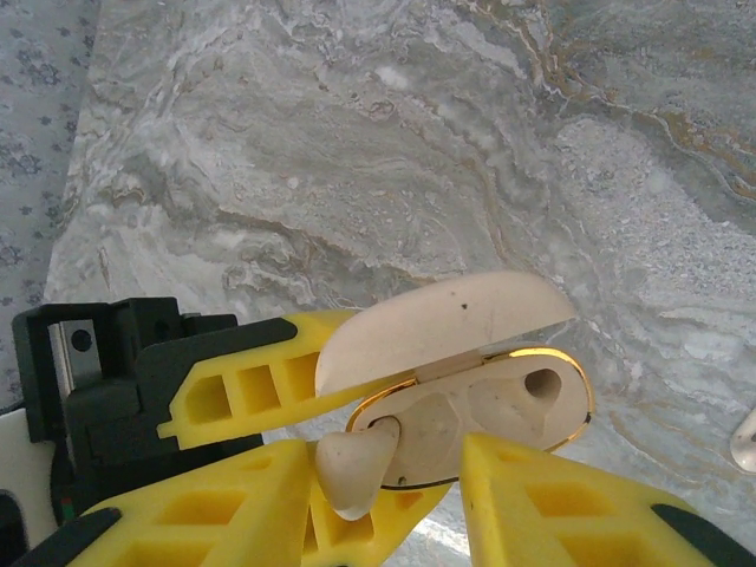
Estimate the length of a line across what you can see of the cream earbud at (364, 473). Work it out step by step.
Actual size ≈ 1.4 cm
Endpoints: (353, 432), (373, 502)
Apparent size = √((373 - 353)² + (502 - 432)²) = 73 px
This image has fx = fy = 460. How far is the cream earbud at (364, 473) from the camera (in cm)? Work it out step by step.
Distance from the camera = focal length × actual size / apparent size = 460 × 1.4 / 73 = 8.8 cm
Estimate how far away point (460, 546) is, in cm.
28.7
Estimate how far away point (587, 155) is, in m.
0.277
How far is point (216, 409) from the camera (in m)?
0.113
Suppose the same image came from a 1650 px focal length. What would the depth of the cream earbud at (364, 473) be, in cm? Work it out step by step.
Distance from the camera = focal length × actual size / apparent size = 1650 × 1.4 / 73 = 31.6 cm
